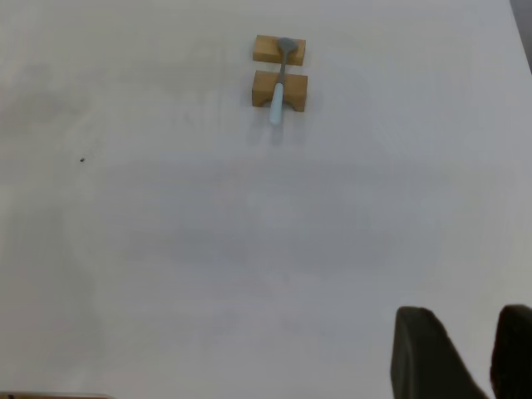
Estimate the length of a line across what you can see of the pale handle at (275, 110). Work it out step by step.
Actual span ≈ 4.8 cm
Opposite edges: (274, 125), (278, 83)
Span in the image = √((278 − 274)² + (125 − 83)²) = 42 px
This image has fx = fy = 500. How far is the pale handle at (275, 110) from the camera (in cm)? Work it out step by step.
Distance = focal length × actual span ÷ span in the image = 500 × 4.8 ÷ 42 = 57.1 cm
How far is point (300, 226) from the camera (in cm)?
51.7
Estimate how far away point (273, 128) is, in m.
0.577
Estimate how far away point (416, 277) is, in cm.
49.1
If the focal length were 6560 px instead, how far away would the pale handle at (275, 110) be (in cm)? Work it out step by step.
Distance = focal length × actual span ÷ span in the image = 6560 × 4.8 ÷ 42 = 749.7 cm
